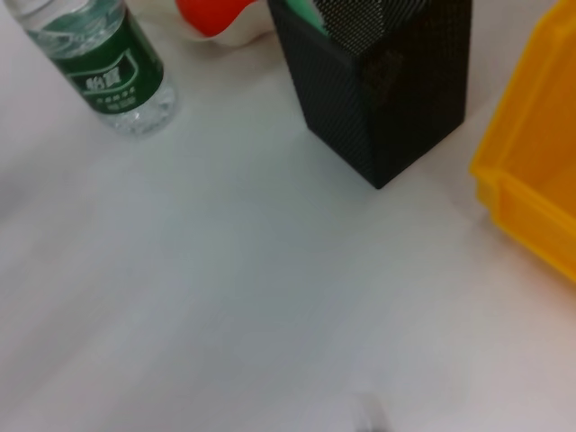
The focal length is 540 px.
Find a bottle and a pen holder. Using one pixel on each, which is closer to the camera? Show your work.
Bottle: at (103, 68), depth: about 33.2 cm
Pen holder: at (387, 89), depth: about 26.1 cm
Depths: 26.1 < 33.2
Answer: pen holder
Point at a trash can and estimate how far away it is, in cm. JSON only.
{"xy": [535, 198], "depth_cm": 23.6}
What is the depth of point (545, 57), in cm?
21.5
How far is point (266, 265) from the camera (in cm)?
31.9
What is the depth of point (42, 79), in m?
0.447
